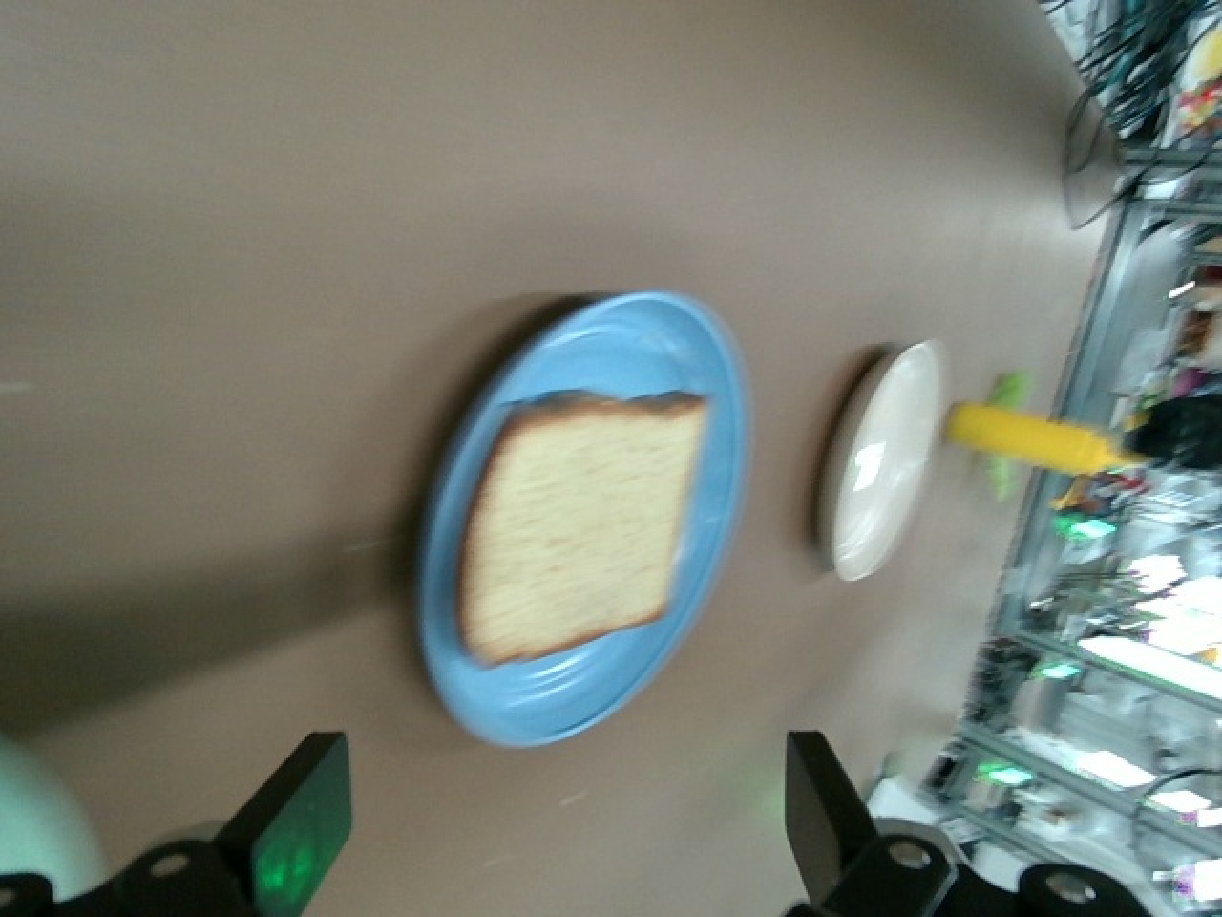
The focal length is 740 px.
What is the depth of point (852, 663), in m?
0.794
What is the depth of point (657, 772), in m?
0.486
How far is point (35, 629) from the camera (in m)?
0.181
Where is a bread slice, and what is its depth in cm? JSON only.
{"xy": [579, 507], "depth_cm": 30.0}
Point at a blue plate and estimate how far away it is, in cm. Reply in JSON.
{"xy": [634, 344], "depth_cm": 32.0}
